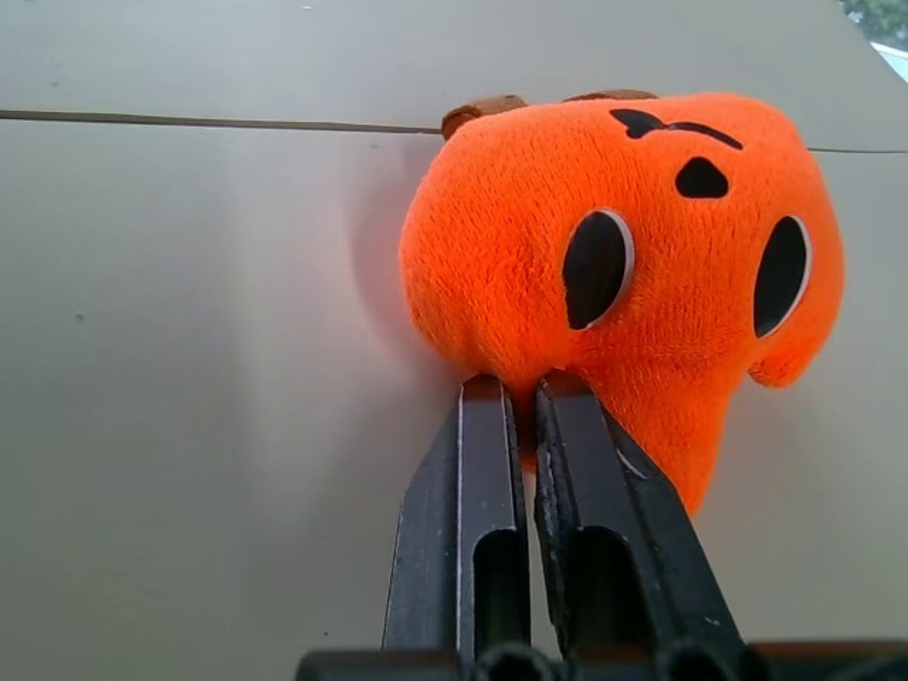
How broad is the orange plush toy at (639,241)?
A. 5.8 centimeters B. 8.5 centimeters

B.

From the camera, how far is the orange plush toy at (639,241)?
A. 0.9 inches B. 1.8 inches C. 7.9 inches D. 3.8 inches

D.

